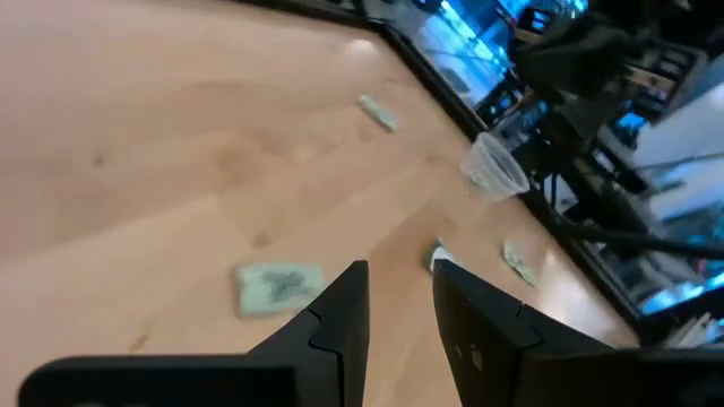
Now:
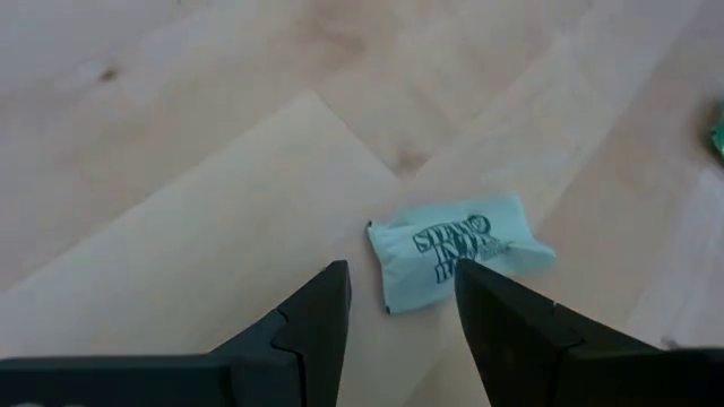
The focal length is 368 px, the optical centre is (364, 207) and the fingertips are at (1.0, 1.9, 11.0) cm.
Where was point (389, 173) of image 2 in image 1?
[247, 246]
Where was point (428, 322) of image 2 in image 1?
[261, 322]
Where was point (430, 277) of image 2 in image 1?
[265, 298]
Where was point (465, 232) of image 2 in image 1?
[287, 280]
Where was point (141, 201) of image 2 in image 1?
[92, 235]
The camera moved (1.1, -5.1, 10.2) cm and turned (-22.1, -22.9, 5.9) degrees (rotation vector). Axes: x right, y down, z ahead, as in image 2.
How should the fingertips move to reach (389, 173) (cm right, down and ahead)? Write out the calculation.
In image 1: (247, 246)
Lens distortion: small
Corrected for the turn = (247, 246) rotated by (22.1, 22.9, -5.9) degrees = (395, 105)
Parallax in y = 105 − 173 = -68 px
Pixels from centre = 105 − 207 = -102 px
Depth = (focal length × move down − pixels from centre × move ahead) ÷ parallax = (368 × (-5.1) − (-102) × 10.2) ÷ (-68) = (-1876.8 − (-1040.4)) ÷ (-68) = -836.4 ÷ (-68) = 12.3 cm
Right of the camera = (x − centre x) × depth ÷ focal length = (389 − 364) × 12.3 ÷ 368 = 0.8 cm
Down from the camera = (y − centre y) × depth ÷ focal length = (173 − 207) × 12.3 ÷ 368 = -1.1 cm
From the fingertips = (right, down, depth) − fingertips = (0.8, -1.1, 12.3) − (1.0, 1.9, 11.0) = (-0.2, -3.0, 1.3) cm
Between the fingers? no
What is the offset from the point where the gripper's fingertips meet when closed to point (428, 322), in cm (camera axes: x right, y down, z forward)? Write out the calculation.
In image 1: (261, 322)
Lens distortion: small
Corrected for the turn = (261, 322) rotated by (22.1, 22.9, -5.9) degrees = (418, 176)
Parallax in y = 176 − 322 = -146 px
Pixels from centre = 176 − 207 = -31 px
Depth = (focal length × move down − pixels from centre × move ahead) ÷ parallax = (368 × (-5.1) − (-31) × 10.2) ÷ (-146) = (-1876.8 − (-316.2)) ÷ (-146) = -1560.6 ÷ (-146) = 10.7 cm
Right of the camera = (x − centre x) × depth ÷ focal length = (428 − 364) × 10.7 ÷ 368 = 1.9 cm
Down from the camera = (y − centre y) × depth ÷ focal length = (322 − 207) × 10.7 ÷ 368 = 3.3 cm
From the fingertips = (right, down, depth) − fingertips = (1.9, 3.3, 10.7) − (1.0, 1.9, 11.0) = (0.9, 1.4, -0.3) cm
Between the fingers? maybe
